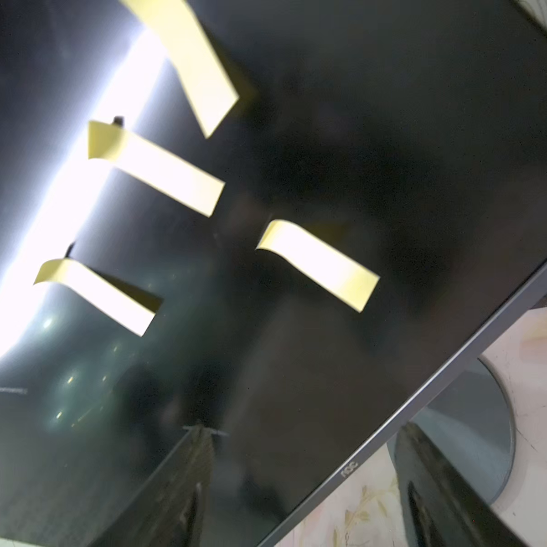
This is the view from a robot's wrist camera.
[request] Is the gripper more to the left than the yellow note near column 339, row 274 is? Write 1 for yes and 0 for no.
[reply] 1
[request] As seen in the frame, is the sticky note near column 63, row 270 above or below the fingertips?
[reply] above
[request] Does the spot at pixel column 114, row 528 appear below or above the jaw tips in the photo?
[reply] below
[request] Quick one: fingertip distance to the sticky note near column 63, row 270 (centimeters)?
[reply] 18.3 cm
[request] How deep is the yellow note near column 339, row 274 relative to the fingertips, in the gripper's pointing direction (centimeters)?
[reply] 8.5 cm
